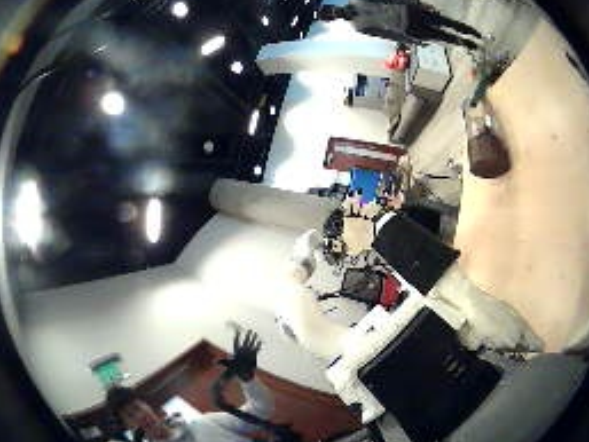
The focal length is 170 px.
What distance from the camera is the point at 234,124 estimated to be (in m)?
3.544

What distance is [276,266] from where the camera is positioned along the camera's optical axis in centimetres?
237.3

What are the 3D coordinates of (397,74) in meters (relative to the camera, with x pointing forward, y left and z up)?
(2.078, -1.746, 2.566)

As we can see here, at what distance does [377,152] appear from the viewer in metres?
3.726

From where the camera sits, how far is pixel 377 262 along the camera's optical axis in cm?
194.6

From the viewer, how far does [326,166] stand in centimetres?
405.3

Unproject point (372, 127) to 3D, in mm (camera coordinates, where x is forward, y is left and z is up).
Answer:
(3697, -1902, 2340)

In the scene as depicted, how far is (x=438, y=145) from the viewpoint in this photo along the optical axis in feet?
6.084

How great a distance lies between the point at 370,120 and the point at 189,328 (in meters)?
5.218

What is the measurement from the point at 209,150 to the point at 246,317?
2.680m

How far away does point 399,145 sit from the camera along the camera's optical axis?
11.204 ft

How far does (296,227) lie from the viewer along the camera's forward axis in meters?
2.823

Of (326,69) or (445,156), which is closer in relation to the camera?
(445,156)

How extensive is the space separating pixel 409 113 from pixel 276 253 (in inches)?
127.64

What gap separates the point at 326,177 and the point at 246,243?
242.5cm

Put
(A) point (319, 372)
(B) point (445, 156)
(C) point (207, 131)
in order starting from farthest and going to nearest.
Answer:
(C) point (207, 131), (B) point (445, 156), (A) point (319, 372)

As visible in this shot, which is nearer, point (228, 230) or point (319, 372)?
point (319, 372)

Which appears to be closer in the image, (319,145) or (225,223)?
(225,223)

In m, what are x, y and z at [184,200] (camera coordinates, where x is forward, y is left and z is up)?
(2.812, 1.982, 0.367)

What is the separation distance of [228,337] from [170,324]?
25.34 inches

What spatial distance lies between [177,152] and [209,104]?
3.745 ft

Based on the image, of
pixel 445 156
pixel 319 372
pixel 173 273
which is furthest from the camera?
pixel 173 273

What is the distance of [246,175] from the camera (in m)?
4.299
